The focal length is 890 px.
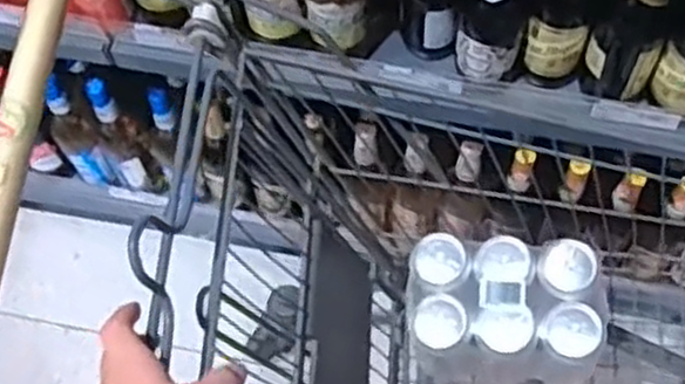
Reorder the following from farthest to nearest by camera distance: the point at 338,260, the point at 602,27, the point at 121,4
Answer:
the point at 121,4 → the point at 602,27 → the point at 338,260

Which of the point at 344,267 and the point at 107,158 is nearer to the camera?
the point at 344,267

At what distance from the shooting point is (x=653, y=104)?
3.453ft

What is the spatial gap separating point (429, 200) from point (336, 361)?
55.8 centimetres

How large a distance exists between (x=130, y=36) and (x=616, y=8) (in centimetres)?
60.9

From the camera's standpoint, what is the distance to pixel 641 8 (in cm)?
93.5

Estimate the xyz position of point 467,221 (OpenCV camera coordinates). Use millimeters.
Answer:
(188, 45, 1330)

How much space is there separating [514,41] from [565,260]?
26.5 centimetres

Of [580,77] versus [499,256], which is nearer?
[499,256]

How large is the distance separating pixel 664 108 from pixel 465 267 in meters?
0.333

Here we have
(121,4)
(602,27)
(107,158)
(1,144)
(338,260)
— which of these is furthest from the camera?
(107,158)

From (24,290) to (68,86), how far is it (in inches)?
17.47

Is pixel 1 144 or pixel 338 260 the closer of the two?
pixel 1 144

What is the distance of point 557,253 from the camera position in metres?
0.916

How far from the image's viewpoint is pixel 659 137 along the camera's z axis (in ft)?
3.499

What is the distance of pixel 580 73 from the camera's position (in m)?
1.071

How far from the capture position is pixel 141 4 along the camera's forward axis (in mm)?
1124

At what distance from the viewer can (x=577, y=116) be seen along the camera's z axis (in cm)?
108.1

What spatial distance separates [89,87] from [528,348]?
2.423 feet

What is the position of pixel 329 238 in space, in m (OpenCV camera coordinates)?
(-0.012, 0.044, 0.844)

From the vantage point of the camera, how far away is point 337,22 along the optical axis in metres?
1.024

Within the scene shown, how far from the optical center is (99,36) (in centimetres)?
114.9

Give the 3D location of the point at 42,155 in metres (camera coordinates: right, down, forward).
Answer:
(-0.478, -0.060, 1.443)
